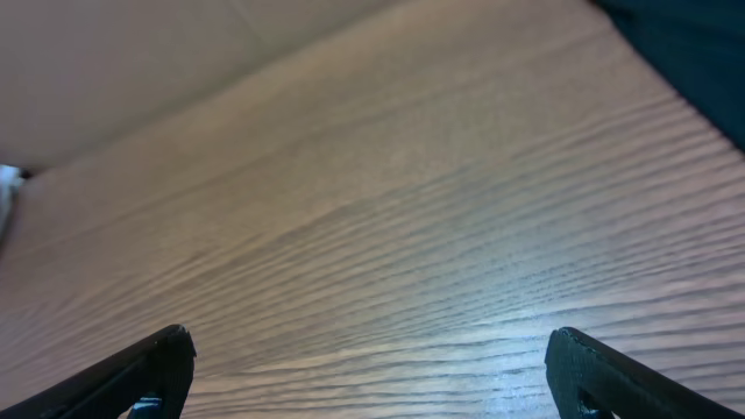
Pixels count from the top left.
From the camera's perspective on the wrist, up or down to point at the black fabric seen at column 683, row 33?
1: down
2: up
2: up

Is the black fabric seen at column 683, row 33 leftward or rightward of the gripper?
1: left
2: right
2: right

How far forward of the tool tip is the black fabric seen at column 683, row 33, along the tool axis?
1: 11 centimeters
2: 23 centimeters
2: 23 centimeters

